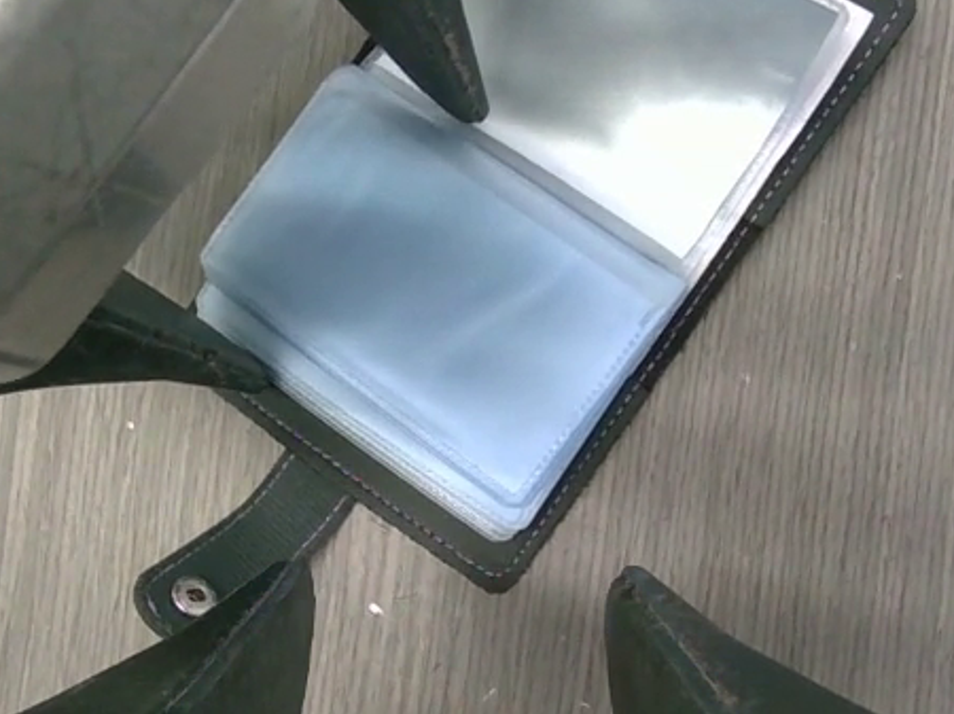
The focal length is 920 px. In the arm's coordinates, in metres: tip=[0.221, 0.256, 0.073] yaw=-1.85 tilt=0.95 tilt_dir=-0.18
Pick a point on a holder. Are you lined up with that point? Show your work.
Holder: at (577, 486)
Where the gripper would land if it went straight down: (494, 573)
Gap right in the picture ≈ 0.018 m
Gap up in the picture ≈ 0.020 m
Picture right, in the arm's axes = (cos(yaw), sin(yaw)) = (cos(-1.85), sin(-1.85)) = (-0.276, -0.961)
Picture up, in the arm's axes = (-sin(yaw), cos(yaw)) = (0.961, -0.276)
Move = gap right · picture right + gap up · picture up = 0.018 · (-0.276, -0.961) + 0.020 · (0.961, -0.276) = (0.014, -0.023) m
Goal = tip + move = (0.221, 0.256) + (0.014, -0.023) = (0.235, 0.233) m
Length of the move = √(0.014² + (-0.023)²) = 0.027 m
Lined up (within 0.02 m)? 0.027 ≥ 0.02, so no
